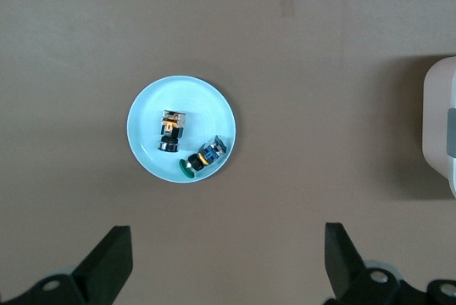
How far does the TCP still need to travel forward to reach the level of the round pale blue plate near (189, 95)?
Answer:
The gripper's remaining advance to be level with the round pale blue plate near (189, 95) is 16.0 inches.
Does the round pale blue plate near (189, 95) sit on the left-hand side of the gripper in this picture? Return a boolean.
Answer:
true
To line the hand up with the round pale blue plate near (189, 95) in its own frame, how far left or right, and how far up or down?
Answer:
Aligning the claw with the round pale blue plate near (189, 95) in the gripper frame takes 3.8 inches left and 1.8 inches up.
